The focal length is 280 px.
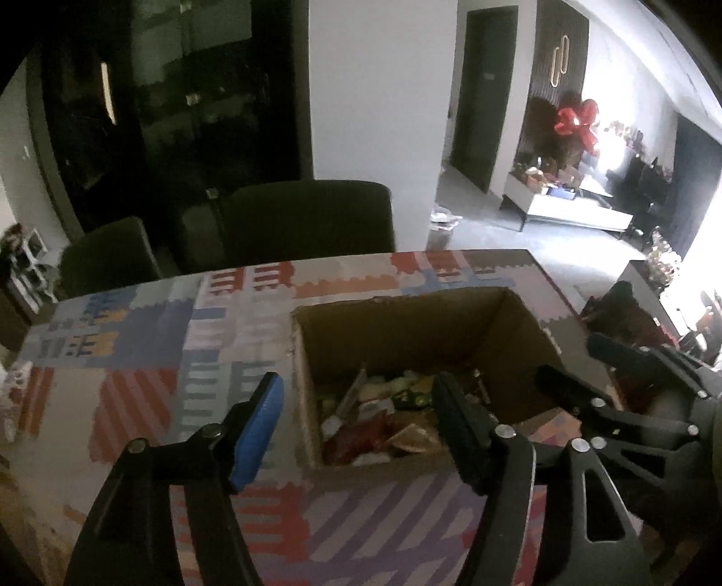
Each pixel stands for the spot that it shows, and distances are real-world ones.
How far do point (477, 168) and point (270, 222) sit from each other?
284.5cm

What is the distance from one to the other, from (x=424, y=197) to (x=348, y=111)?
0.58 meters

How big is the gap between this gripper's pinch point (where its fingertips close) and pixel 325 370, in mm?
195

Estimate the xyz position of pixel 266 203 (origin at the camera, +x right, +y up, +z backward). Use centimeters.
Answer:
(-19.1, 21.8, -53.4)

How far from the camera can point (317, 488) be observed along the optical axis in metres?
0.26

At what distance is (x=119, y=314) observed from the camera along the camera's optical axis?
42.5 cm

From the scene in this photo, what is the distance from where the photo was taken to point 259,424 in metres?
0.10

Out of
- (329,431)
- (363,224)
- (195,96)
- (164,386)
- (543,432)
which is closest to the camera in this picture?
(329,431)

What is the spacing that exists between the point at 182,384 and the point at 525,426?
42.5cm

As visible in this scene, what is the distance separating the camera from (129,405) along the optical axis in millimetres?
305

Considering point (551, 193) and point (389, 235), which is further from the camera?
point (551, 193)

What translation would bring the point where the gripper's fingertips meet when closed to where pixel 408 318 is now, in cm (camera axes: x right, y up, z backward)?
(5.1, 2.3, -14.4)

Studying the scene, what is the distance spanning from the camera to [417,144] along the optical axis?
3.541ft

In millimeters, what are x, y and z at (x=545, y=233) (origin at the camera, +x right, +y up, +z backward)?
(1694, 657, -2021)

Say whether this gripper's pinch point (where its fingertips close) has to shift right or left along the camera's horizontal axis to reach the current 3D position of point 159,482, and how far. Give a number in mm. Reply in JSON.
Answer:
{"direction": "left", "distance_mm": 65}

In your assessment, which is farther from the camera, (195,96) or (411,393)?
(195,96)

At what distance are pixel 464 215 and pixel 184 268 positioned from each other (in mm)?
2137

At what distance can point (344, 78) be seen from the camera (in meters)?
0.81

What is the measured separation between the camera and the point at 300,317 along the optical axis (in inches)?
9.73

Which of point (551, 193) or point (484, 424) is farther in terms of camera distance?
point (551, 193)

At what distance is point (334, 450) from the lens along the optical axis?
261 mm

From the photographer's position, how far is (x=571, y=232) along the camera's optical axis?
210.0 cm

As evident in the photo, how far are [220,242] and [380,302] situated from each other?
4.656 feet

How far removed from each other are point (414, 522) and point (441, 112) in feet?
4.45

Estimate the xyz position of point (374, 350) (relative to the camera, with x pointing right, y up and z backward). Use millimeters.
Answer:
(19, -49, -304)

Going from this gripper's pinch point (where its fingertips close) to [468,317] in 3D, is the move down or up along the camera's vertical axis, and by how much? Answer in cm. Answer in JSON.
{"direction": "up", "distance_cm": 2.3}

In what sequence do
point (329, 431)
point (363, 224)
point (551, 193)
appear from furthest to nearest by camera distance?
1. point (551, 193)
2. point (363, 224)
3. point (329, 431)
